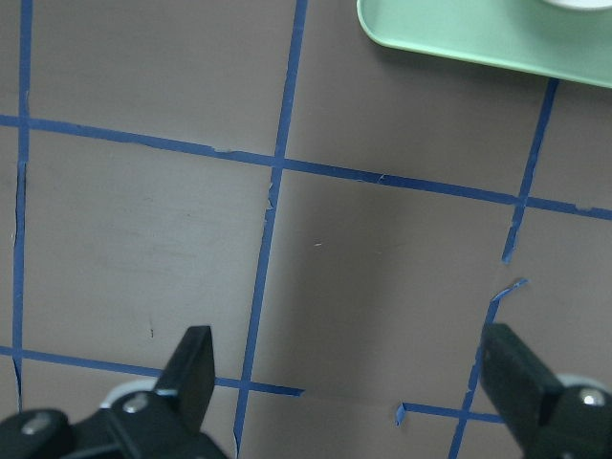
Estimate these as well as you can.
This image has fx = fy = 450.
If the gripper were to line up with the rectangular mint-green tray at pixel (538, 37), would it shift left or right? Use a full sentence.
With the gripper as reference, the rectangular mint-green tray sits to the right.
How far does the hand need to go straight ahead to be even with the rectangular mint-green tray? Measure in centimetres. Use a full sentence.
The axial distance from the jaws to the rectangular mint-green tray is 27.9 cm.
